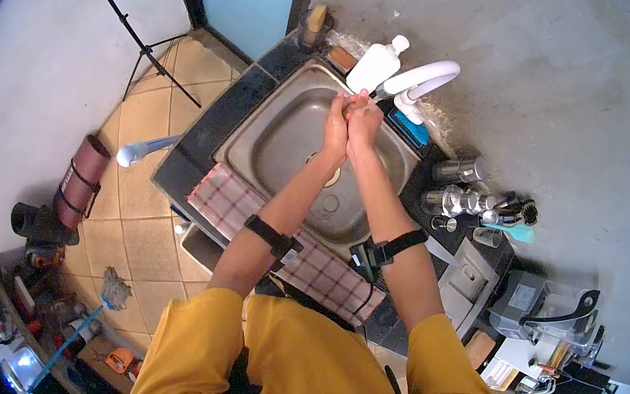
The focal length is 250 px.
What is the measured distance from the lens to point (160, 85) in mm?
1220

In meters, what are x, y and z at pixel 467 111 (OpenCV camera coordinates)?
(0.362, -0.200, 0.482)

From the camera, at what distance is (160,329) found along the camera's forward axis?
23.9 centimetres

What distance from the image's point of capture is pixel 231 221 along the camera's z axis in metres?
0.565

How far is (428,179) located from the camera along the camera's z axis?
2.264 feet

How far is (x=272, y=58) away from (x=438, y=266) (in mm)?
803

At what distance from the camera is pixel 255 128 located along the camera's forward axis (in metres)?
0.596

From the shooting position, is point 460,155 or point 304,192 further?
point 460,155

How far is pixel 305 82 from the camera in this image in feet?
2.023

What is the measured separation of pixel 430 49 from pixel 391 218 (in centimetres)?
36.7

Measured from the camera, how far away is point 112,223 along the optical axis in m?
1.268

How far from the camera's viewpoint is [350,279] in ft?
2.086

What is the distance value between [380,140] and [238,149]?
1.320 feet

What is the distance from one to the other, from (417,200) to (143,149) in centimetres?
68.3

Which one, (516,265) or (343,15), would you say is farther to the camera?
(516,265)

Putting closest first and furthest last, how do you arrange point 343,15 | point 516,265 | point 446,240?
point 343,15
point 446,240
point 516,265

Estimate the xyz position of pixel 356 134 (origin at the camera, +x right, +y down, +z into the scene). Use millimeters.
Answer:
(71, -107, 412)

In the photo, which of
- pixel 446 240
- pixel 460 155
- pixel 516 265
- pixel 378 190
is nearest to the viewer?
pixel 378 190

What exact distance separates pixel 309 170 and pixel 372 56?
0.321 m

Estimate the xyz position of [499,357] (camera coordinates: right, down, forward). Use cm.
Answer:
(83.3, 76.6, 71.8)

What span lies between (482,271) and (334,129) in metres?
0.820

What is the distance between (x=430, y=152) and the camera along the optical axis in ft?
2.312
